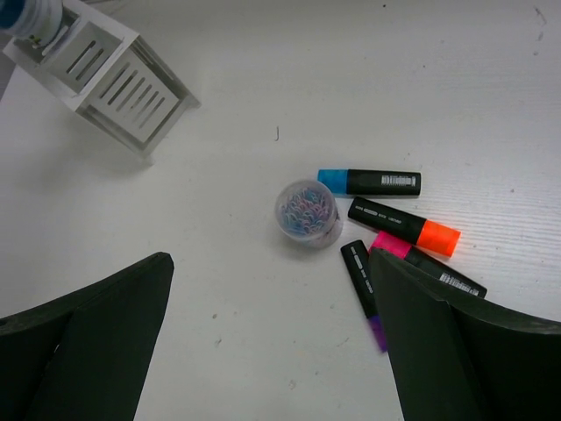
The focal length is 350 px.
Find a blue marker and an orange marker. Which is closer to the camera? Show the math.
Blue marker: at (344, 181), depth ≈ 36.3 cm
Orange marker: at (419, 231), depth ≈ 32.5 cm
Depths: 32.5 < 36.3
Answer: orange marker
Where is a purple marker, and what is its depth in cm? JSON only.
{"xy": [355, 253], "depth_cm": 34.1}
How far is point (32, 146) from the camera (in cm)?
56.1
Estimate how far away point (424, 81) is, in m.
0.386
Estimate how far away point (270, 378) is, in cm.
34.4
